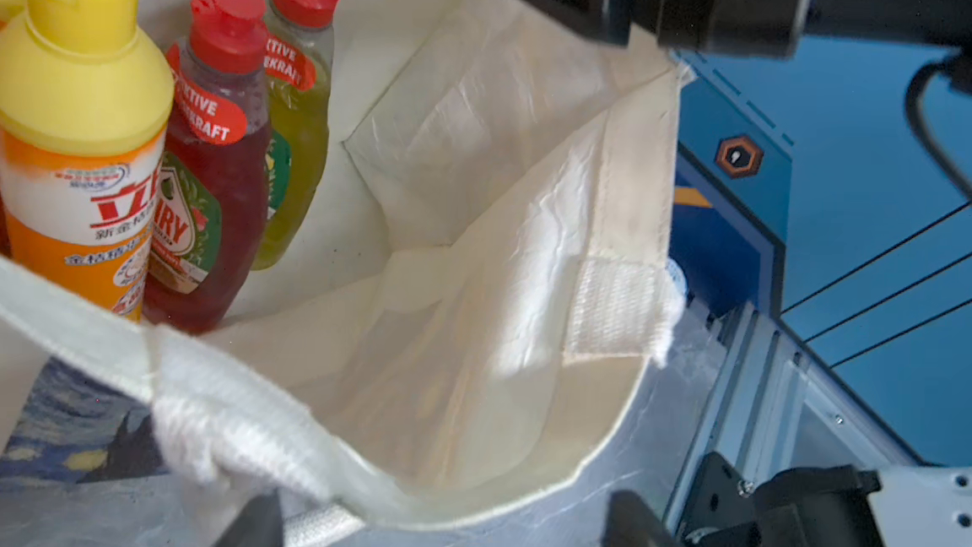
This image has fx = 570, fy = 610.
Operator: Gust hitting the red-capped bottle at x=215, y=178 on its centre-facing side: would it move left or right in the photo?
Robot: left
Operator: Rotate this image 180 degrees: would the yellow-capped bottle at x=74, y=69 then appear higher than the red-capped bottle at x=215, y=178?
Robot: no
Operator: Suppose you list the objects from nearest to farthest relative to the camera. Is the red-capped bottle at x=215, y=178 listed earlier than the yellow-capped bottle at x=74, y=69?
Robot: no
